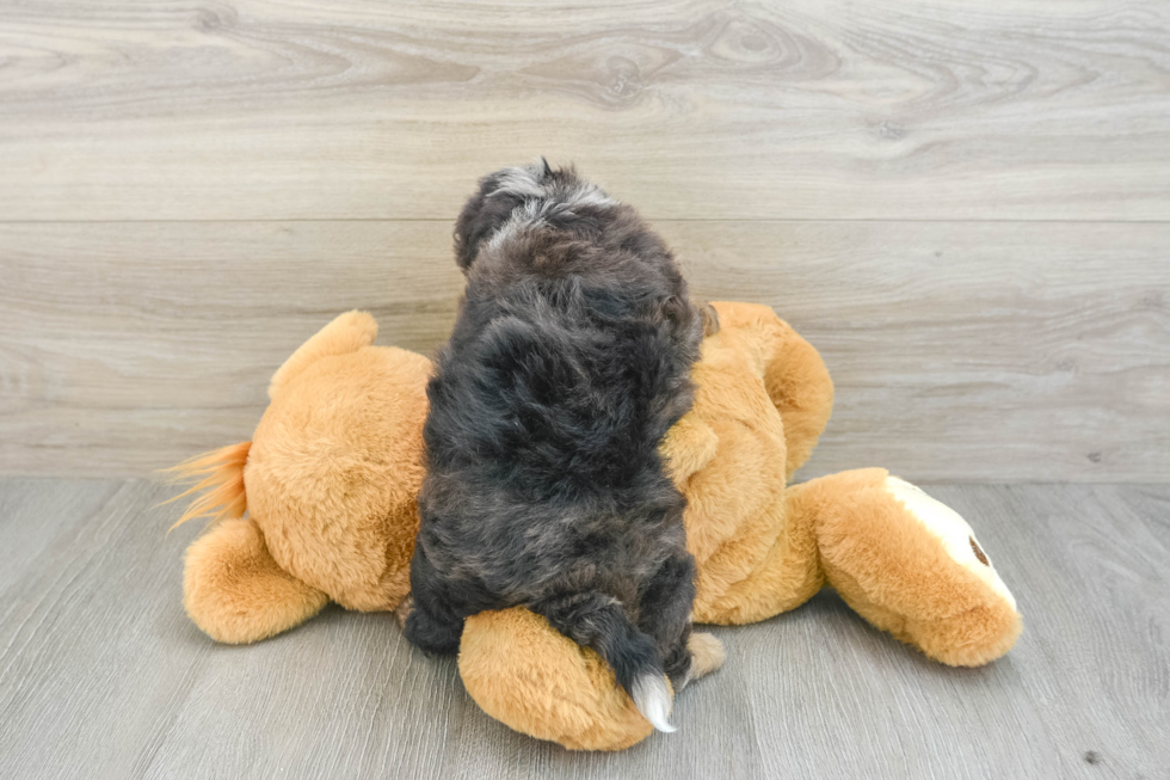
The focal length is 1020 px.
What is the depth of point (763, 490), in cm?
62.7
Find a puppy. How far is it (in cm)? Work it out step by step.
Pixel: (564, 433)
Endpoints: (545, 165), (654, 724)
Span in the image = √((654 - 545)² + (724 - 165)²) = 570 px
Actual span ≈ 29.7 cm
Distance = focal length × actual span / span in the image = 1020 × 29.7 / 570 = 53.1 cm
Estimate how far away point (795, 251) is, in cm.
74.5
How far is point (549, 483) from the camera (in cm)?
52.4
